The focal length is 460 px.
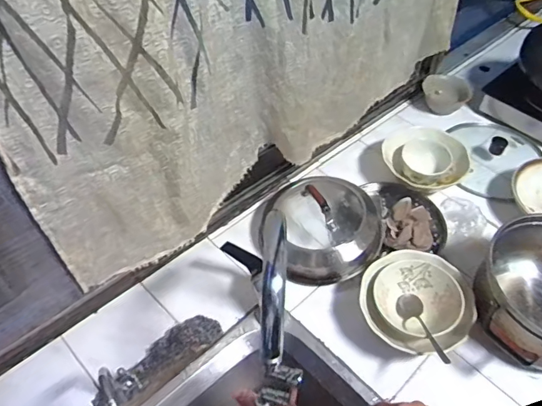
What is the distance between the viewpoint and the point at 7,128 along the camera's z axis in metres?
0.524

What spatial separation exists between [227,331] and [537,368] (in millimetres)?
517

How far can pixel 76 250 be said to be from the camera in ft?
2.272

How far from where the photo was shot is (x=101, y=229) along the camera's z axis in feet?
2.310

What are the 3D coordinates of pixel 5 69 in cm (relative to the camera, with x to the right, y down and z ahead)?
(-26.4, -13.5, 49.9)

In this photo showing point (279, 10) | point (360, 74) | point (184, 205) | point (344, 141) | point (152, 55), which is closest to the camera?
point (152, 55)

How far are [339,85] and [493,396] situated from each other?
62.8 centimetres

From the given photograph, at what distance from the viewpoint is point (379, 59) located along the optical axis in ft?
3.213

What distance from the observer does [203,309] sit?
0.819 m

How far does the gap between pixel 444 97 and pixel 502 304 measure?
639 mm

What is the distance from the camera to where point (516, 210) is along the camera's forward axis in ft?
3.008

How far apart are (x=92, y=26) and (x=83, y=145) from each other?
15.0 centimetres

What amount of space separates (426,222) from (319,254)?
0.799 feet

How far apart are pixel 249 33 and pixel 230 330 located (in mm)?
475

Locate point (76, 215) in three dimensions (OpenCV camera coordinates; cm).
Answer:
(-25.9, 1.8, 65.1)

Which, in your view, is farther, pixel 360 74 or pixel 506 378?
pixel 360 74

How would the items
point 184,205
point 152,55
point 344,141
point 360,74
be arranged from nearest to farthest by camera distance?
point 152,55, point 184,205, point 360,74, point 344,141

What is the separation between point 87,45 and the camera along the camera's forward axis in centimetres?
52.8

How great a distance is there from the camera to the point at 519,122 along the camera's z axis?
42.01 inches

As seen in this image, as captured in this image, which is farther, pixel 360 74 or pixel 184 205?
pixel 360 74

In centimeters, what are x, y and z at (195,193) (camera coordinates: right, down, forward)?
(-12.4, -1.5, 79.0)

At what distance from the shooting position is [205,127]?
0.729 metres

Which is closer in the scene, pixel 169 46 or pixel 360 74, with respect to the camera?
pixel 169 46
